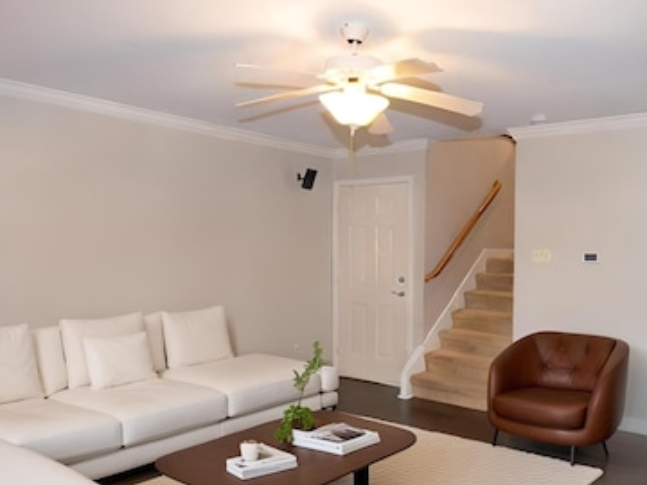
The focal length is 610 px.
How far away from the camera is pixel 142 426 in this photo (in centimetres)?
369

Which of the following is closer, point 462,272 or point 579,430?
point 579,430

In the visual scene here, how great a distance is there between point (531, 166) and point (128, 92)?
125 inches

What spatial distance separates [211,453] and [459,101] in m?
2.14

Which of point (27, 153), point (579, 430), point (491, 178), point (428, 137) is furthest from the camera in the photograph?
point (491, 178)

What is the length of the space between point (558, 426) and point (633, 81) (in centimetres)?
220

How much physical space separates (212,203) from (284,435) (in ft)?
8.64

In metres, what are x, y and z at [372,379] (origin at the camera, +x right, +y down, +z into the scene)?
(0.52, 1.42, 6.24)

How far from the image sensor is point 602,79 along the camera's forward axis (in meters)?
3.53

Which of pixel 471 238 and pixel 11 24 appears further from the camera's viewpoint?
pixel 471 238

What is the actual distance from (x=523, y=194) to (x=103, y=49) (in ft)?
11.2

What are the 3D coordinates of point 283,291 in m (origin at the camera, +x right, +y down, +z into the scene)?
(-0.38, 0.49, 6.01)

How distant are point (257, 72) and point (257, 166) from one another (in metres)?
2.24

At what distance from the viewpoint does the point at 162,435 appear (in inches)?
151

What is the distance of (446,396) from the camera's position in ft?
18.0

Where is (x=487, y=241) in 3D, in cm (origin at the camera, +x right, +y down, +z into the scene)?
(184, -1, 667)

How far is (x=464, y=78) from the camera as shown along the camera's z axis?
3.59 m

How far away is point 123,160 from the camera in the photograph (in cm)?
483

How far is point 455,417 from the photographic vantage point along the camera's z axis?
4.97 meters

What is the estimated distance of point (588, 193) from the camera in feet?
15.5

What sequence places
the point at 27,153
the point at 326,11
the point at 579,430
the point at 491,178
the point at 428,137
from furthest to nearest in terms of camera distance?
1. the point at 491,178
2. the point at 428,137
3. the point at 27,153
4. the point at 579,430
5. the point at 326,11

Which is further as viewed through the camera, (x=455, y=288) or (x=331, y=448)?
(x=455, y=288)

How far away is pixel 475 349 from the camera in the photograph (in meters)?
5.70
